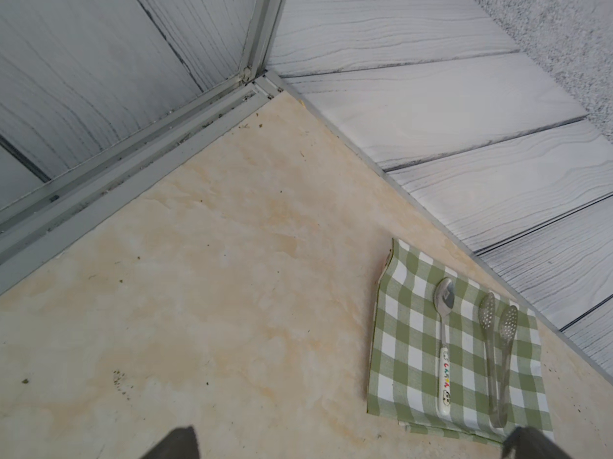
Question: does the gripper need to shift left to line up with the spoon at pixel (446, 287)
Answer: Nope

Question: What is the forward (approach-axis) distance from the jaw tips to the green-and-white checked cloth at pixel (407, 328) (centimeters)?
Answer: 28.3 centimeters

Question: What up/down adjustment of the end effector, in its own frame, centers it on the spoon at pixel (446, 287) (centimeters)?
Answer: Down: 17.9 centimeters

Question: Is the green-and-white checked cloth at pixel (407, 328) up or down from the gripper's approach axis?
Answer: Down

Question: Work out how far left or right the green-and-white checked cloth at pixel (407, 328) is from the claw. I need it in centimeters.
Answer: Right: 8.2 centimeters

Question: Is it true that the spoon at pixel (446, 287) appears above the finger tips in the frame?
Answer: Yep

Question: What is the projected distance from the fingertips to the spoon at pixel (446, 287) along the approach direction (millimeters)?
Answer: 353 millimeters

